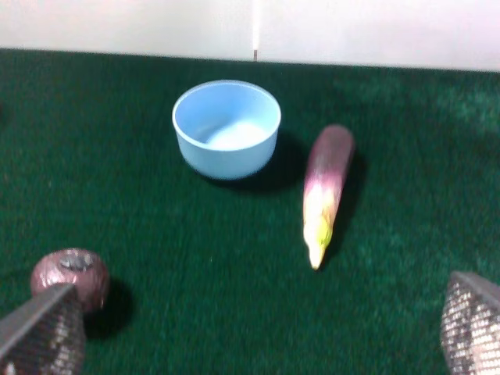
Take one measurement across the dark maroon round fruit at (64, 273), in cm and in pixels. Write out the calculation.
Real size ≈ 5.8 cm
Opposite edges: (37, 264), (107, 289)
Apparent size = √((107 − 37)² + (289 − 264)²) = 74 px
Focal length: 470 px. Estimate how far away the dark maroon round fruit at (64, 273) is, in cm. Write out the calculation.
Distance from the camera = focal length × real size / apparent size = 470 × 5.8 / 74 = 36.8 cm
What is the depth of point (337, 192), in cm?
47.4
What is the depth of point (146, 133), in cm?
56.4
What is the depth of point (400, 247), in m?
0.46
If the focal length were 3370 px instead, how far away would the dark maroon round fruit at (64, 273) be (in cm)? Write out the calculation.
Distance from the camera = focal length × real size / apparent size = 3370 × 5.8 / 74 = 264.1 cm
